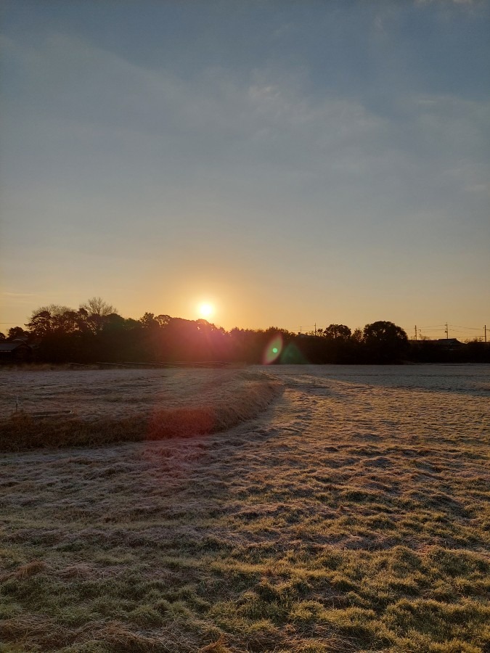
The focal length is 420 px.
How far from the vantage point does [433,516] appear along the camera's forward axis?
24.1 feet

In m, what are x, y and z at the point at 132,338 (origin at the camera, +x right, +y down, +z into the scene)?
(-16.98, 1.81, 62.72)

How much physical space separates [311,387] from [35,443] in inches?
885

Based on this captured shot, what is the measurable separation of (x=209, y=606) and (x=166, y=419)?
10.2 m

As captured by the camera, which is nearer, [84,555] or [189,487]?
[84,555]

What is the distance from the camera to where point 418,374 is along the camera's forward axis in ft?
150

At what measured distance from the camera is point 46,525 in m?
6.75

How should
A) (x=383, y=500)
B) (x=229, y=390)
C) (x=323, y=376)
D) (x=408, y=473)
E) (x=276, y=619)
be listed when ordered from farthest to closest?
(x=323, y=376), (x=229, y=390), (x=408, y=473), (x=383, y=500), (x=276, y=619)

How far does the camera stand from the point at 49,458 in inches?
443

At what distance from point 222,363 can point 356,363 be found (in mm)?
28203

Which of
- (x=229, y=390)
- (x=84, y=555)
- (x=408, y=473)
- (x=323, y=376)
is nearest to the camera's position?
(x=84, y=555)

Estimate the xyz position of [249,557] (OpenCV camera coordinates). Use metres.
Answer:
(0.06, 3.26, 5.86)

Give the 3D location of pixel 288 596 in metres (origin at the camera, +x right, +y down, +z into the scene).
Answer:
(0.52, 3.20, 4.93)

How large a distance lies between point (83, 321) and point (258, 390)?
198 feet

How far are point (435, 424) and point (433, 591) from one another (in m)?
12.3

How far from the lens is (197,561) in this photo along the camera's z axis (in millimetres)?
5699

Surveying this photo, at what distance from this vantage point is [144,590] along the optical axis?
4906 millimetres

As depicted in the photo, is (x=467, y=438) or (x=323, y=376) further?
(x=323, y=376)

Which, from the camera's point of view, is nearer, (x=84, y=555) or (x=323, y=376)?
(x=84, y=555)

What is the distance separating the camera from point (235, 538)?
6.46 metres

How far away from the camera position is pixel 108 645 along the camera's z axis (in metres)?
3.91

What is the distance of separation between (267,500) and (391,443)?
636cm

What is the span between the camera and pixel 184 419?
48.8 ft
